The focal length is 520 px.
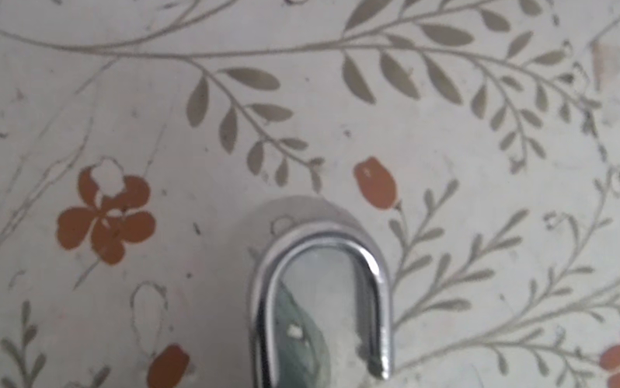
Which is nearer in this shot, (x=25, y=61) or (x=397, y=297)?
(x=25, y=61)

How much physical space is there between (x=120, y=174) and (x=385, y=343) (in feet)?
0.19

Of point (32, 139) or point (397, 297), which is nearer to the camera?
point (32, 139)

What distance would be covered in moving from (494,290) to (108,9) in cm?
8.5

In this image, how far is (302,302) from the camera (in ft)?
0.33

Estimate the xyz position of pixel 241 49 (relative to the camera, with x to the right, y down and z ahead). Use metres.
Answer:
(-0.012, -0.023, 0.087)

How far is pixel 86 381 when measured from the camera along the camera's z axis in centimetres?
9.1

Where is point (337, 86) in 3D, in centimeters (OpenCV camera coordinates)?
(0.4, -1.8, 9.3)

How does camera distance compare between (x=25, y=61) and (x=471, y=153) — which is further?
(x=471, y=153)

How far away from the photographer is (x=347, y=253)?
9.9cm

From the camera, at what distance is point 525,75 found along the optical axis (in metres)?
0.10

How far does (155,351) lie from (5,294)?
2.9 centimetres

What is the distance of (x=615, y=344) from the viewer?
0.384 ft

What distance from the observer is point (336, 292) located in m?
0.10

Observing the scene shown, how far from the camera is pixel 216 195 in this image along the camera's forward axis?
3.58 inches

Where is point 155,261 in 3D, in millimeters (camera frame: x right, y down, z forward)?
(-28, 11, 90)

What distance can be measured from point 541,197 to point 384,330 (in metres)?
0.04

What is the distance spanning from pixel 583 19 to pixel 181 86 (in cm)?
7.2

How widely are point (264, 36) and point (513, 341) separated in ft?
0.24

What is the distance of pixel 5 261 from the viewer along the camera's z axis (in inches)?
3.28

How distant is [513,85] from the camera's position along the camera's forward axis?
0.10m
